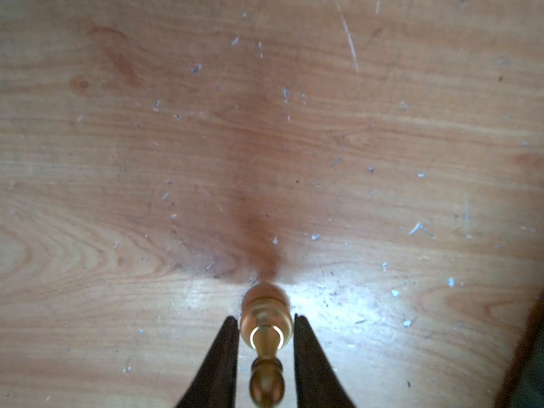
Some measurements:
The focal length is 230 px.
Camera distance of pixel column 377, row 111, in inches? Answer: 3.8 in.
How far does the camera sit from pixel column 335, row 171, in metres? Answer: 0.101 m.
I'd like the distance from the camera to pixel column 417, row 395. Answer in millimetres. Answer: 132 mm.
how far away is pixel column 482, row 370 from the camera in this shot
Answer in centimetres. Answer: 12.9 cm.
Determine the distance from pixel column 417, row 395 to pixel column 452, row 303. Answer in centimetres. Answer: 5.5 cm.
